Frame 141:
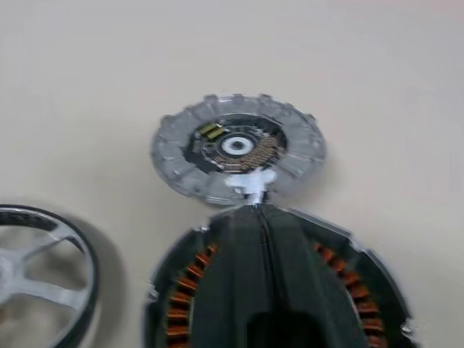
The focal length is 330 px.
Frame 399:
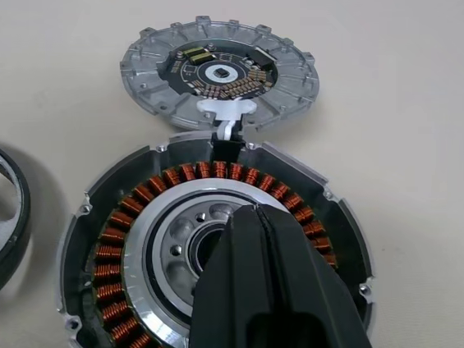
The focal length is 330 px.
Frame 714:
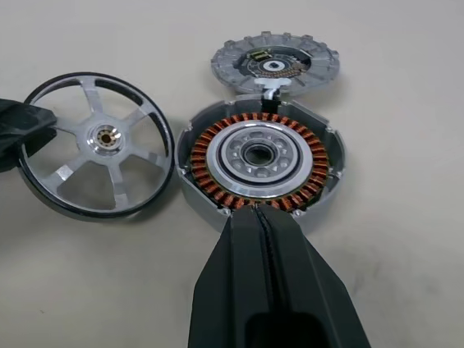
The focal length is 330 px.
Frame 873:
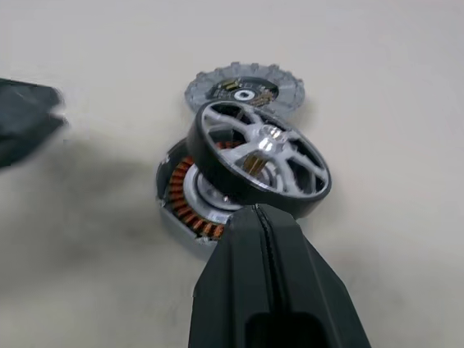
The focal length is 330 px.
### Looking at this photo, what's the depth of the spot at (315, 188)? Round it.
Approximately 18 cm

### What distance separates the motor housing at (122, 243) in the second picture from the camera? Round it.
Approximately 10 cm

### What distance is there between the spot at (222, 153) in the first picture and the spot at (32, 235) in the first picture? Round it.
Approximately 10 cm

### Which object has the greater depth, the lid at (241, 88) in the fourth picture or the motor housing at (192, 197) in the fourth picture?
The lid

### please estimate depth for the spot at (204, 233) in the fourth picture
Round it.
Approximately 17 cm

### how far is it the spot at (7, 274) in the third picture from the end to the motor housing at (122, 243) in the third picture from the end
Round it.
Approximately 4 cm

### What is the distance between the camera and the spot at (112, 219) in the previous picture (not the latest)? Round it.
Approximately 18 cm

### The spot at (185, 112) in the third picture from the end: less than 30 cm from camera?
Yes

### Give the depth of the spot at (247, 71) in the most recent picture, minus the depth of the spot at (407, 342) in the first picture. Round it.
17 cm

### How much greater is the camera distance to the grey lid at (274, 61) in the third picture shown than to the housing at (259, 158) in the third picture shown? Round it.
Approximately 7 cm

